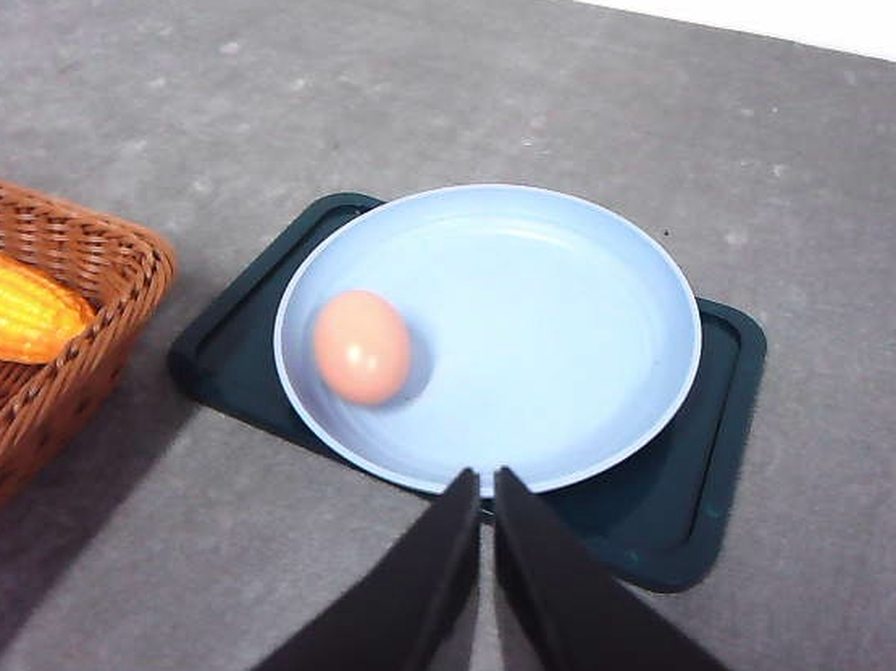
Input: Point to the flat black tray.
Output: (696, 476)
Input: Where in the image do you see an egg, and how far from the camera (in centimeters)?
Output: (360, 345), 31.9 centimeters
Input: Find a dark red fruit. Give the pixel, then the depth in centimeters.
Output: I can't find the dark red fruit in this picture.
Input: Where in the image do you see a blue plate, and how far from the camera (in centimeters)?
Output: (599, 331), 36.8 centimeters
